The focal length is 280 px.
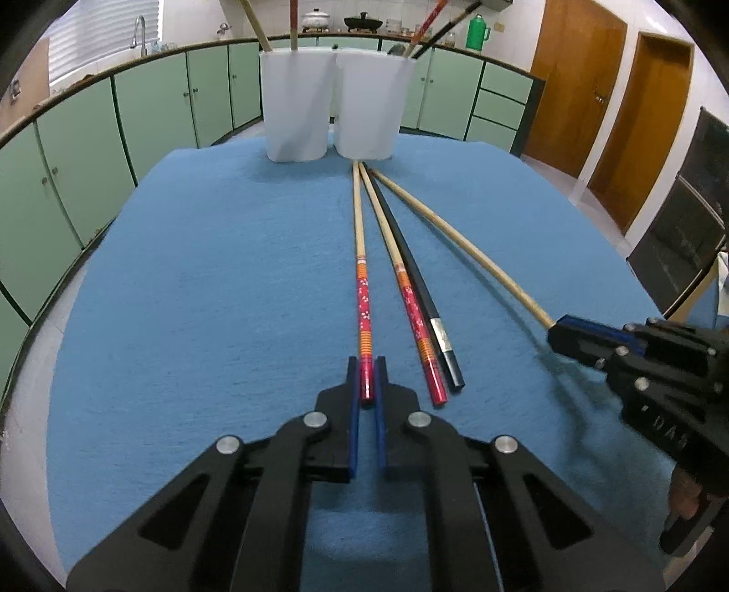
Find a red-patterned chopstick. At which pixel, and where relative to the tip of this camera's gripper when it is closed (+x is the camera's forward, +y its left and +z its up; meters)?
(363, 291), offset (0.027, 0.001, 0.040)

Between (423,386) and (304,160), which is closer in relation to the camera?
(423,386)

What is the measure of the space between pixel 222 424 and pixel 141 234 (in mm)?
188

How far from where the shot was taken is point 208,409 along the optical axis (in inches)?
4.31

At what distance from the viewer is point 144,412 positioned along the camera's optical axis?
0.101 meters

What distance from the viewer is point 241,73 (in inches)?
53.79

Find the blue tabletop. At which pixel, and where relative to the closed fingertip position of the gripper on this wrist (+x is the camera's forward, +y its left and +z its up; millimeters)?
(204, 273), offset (30, 104, 52)

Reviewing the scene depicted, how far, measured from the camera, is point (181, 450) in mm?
94

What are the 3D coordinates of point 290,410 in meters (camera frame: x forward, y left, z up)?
(0.116, 0.034, -0.049)

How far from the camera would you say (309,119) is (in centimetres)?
22.6

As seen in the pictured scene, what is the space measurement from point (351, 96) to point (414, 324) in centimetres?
22.1

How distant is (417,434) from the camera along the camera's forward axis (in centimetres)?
7.0

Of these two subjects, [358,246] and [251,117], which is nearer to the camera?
[358,246]

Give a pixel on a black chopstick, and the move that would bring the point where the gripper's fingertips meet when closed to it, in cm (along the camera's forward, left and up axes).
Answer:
(422,296), offset (2.9, -3.2, 3.7)

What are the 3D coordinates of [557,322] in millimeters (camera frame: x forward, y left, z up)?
(129, -106, -12)

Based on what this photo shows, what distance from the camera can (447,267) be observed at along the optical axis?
0.183m

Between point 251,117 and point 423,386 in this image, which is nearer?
point 423,386

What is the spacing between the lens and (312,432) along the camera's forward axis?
0.069 metres

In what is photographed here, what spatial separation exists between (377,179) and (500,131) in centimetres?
205.3

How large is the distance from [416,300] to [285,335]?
76 mm
